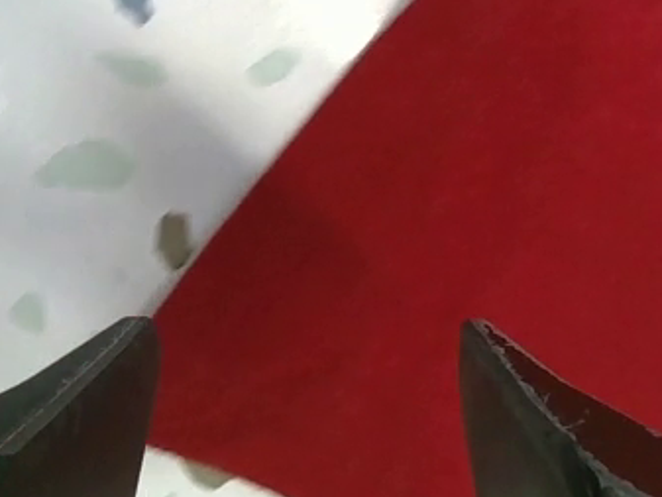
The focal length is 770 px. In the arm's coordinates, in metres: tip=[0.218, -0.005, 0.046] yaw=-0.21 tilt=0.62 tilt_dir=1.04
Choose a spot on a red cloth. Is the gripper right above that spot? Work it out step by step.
Red cloth: at (655, 140)
Spot straight below the gripper: (274, 270)
Gap right in the image ≈ 0.102 m
Gap up in the image ≈ 0.029 m
Image right, in the arm's axes = (cos(yaw), sin(yaw)) = (cos(-0.21), sin(-0.21)) = (0.978, -0.208)
Image up, in the arm's axes = (-sin(yaw), cos(yaw)) = (0.208, 0.978)
Move = gap right · image right + gap up · image up = 0.102 · (0.978, -0.208) + 0.029 · (0.208, 0.978) = (0.106, 0.007) m
New position = tip + move = (0.218, -0.005) + (0.106, 0.007) = (0.324, 0.002) m
Distance to move = √(0.106² + 0.007²) = 0.106 m
Lined up (within 0.02 m)? 0.106 ≥ 0.02, so no
